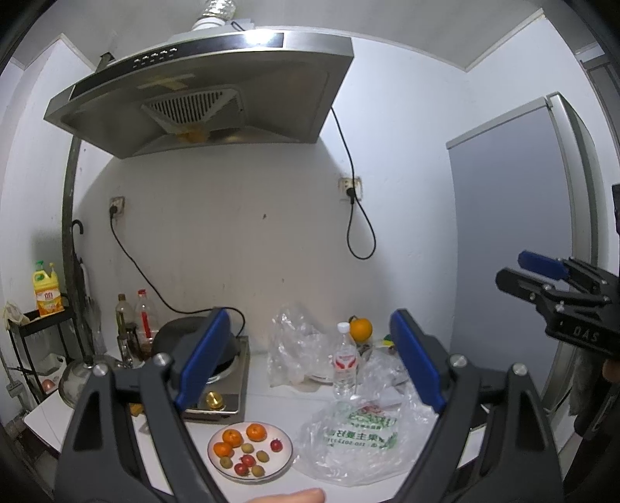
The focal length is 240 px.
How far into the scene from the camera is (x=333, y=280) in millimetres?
899

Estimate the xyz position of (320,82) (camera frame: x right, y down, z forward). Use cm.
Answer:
(3.0, -40.5, 47.1)

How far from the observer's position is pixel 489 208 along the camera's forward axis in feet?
1.86

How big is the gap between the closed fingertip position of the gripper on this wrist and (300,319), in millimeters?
620

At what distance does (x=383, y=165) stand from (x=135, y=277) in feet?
3.72

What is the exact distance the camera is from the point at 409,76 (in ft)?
3.04

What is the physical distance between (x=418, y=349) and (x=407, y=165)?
40.05 inches

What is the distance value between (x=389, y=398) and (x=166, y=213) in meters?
0.97

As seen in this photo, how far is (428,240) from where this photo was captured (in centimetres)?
94.9

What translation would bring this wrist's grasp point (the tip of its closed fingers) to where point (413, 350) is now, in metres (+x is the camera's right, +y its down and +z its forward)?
(0.045, 0.008, -0.043)

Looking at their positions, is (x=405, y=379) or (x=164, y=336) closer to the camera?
(x=405, y=379)

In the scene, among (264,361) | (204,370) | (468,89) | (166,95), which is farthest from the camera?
(468,89)

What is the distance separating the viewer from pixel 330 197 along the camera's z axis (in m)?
0.89

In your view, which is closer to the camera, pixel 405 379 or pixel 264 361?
pixel 405 379

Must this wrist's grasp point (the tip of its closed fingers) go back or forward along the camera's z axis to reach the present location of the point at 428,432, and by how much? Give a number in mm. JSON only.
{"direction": "forward", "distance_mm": 217}

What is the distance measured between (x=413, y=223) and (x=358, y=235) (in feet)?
0.86

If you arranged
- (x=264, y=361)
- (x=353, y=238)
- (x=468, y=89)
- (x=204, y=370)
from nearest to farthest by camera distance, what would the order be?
(x=204, y=370), (x=264, y=361), (x=353, y=238), (x=468, y=89)

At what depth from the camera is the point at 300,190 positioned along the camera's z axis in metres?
0.87

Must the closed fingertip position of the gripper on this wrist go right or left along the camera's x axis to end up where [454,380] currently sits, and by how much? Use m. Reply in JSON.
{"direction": "right", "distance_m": 0.054}

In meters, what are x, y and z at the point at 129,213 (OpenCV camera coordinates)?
(-0.749, -0.151, 0.784)

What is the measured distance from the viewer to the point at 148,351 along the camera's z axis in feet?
2.22

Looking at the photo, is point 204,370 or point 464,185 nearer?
point 204,370

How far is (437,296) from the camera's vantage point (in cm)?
96.4

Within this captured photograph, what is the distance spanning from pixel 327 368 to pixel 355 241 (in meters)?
0.48

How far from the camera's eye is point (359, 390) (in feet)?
1.66

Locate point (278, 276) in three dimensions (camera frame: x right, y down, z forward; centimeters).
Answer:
(-11.0, 9.9, 87.3)

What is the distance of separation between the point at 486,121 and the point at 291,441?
70.49 inches
